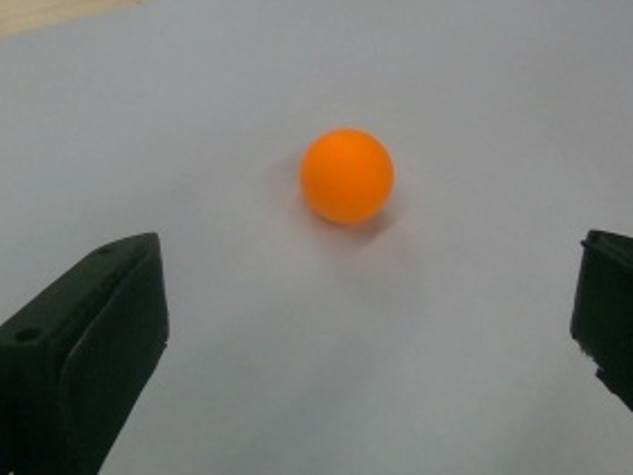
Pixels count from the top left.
Report the depth value at the point at 267,53. Round it.
approximately 0.29 meters
Does the ball at pixel 347,177 lie beyond 0.3 meters of the camera?
no
